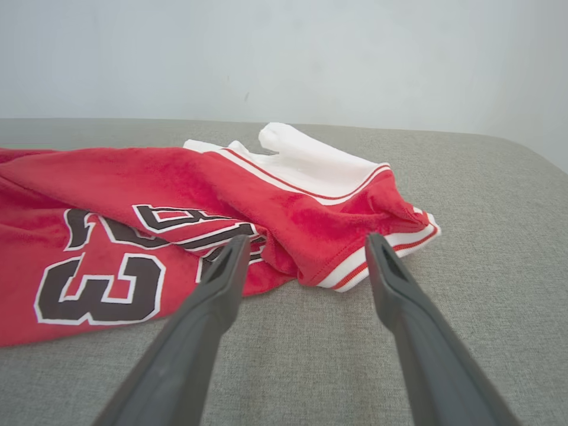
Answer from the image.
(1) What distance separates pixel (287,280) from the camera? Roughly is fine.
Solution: Approximately 194 mm.
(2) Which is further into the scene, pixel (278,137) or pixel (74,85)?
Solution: I think pixel (74,85).
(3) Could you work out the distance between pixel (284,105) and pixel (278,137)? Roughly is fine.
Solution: Roughly 379 mm.
